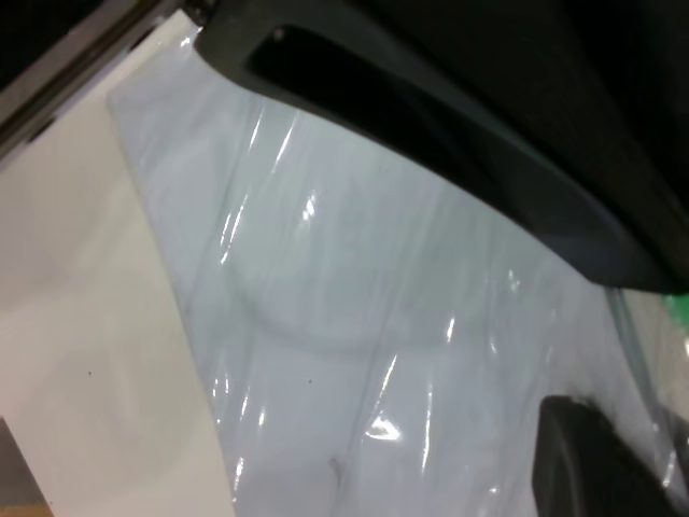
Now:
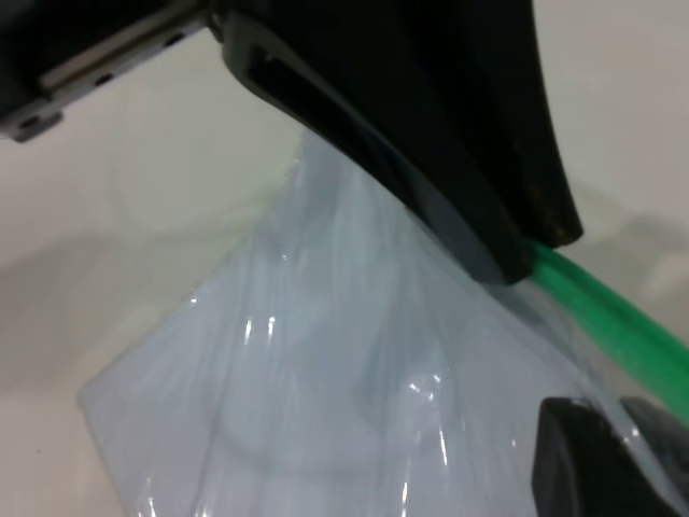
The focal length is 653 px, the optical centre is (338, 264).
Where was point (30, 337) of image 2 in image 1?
[25, 246]
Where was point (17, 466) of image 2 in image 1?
[64, 382]
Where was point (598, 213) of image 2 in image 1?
out of view
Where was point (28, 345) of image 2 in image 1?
[26, 254]
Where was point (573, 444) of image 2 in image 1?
on the gripper
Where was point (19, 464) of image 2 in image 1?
[66, 380]
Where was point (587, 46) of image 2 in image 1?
out of view
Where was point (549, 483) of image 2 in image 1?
on the gripper
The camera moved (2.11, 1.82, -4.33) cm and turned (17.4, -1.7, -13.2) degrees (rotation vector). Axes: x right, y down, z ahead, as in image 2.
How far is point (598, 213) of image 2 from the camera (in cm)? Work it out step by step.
In image 1: out of view, so can't triangulate
Estimated depth ≈ 30.4 cm
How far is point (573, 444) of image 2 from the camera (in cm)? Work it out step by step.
In image 1: it moves with the camera, so can't triangulate
Estimated depth ≈ 10.2 cm
